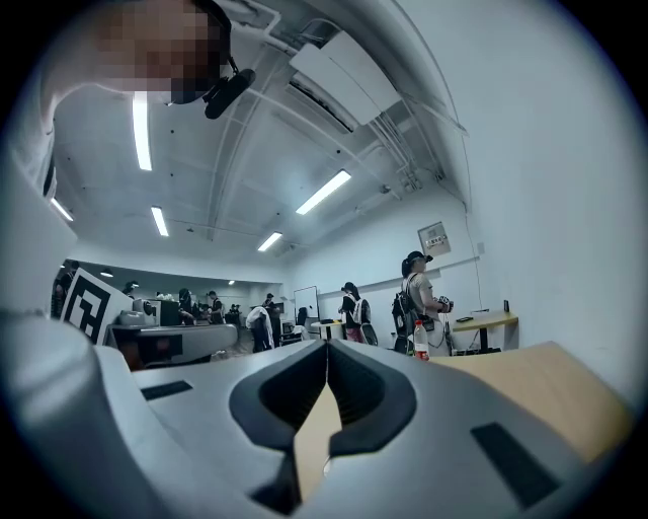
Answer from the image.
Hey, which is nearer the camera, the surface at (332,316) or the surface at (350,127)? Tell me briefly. The surface at (350,127).
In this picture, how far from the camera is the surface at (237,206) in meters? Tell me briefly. Looks like 3.13 m.
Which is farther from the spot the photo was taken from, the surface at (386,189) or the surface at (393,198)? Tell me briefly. Looks like the surface at (393,198).
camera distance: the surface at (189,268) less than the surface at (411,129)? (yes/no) No
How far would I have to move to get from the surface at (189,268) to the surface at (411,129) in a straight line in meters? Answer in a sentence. I get 6.00 m.
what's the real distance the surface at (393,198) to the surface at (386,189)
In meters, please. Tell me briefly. Estimated: 0.70 m.
